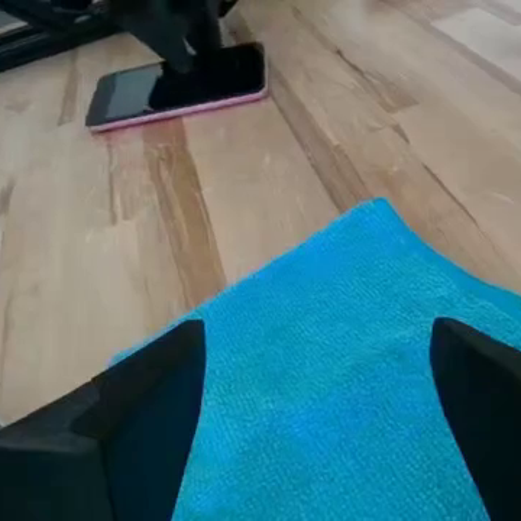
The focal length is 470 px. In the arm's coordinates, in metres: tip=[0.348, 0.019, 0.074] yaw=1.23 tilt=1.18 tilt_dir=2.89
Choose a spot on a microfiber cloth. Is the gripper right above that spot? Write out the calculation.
Microfiber cloth: at (382, 361)
Where the gripper would land: (359, 473)
Gap right in the picture: about 0.014 m
Gap up in the picture: about 0.040 m
Picture right, in the arm's axes = (cos(yaw), sin(yaw)) = (cos(1.23), sin(1.23)) = (0.334, 0.942)
Picture up, in the arm's axes = (-sin(yaw), cos(yaw)) = (-0.942, 0.334)
Move = gap right * picture right + gap up * picture up = 0.014 * (0.334, 0.942) + 0.040 * (-0.942, 0.334) = (-0.033, 0.027) m
Target = tip + move = (0.348, 0.019) + (-0.033, 0.027) = (0.315, 0.046) m
Distance to move = sqrt((-0.033)^2 + 0.027^2) = 0.043 m
Lined up (within 0.02 m)? 0.043 >= 0.02, so no
